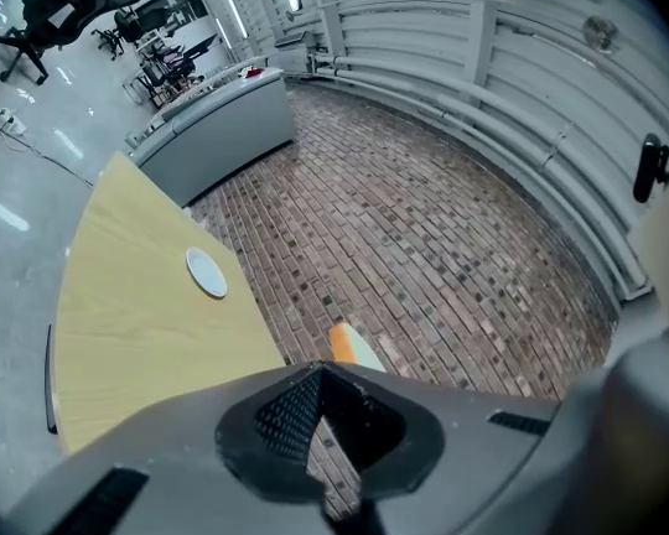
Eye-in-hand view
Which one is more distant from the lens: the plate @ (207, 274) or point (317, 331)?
point (317, 331)
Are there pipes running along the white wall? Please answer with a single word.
Yes
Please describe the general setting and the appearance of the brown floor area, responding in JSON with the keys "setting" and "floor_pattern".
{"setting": "indoor workspace", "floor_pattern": "brick"}
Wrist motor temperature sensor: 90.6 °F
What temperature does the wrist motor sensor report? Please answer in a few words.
It reports 90.6 °F.
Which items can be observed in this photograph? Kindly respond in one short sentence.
A white dish, a light wooden tabletop, a grey counter, office chairs, wall pipes and a dark gripper are visible.
